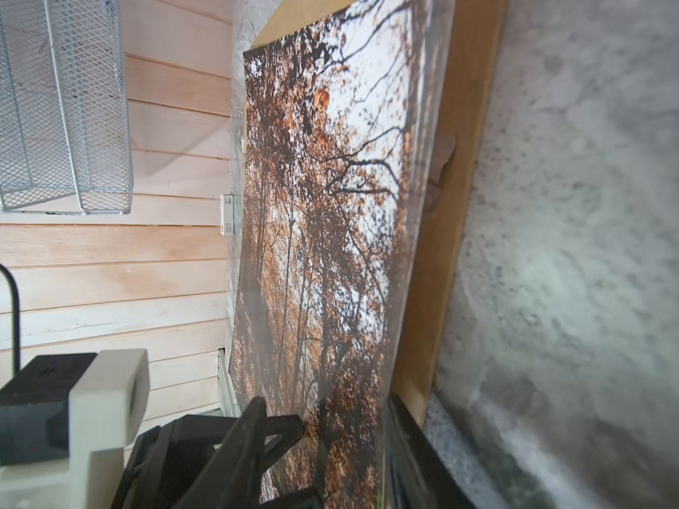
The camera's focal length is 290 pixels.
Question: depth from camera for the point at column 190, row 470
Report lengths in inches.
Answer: 6.5

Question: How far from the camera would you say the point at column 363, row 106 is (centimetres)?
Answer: 10.1

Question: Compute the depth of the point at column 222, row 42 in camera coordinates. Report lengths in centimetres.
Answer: 43.2

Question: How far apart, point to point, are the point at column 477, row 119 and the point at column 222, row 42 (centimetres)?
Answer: 50.2

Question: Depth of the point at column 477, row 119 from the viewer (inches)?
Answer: 3.1

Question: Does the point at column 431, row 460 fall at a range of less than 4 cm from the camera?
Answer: no

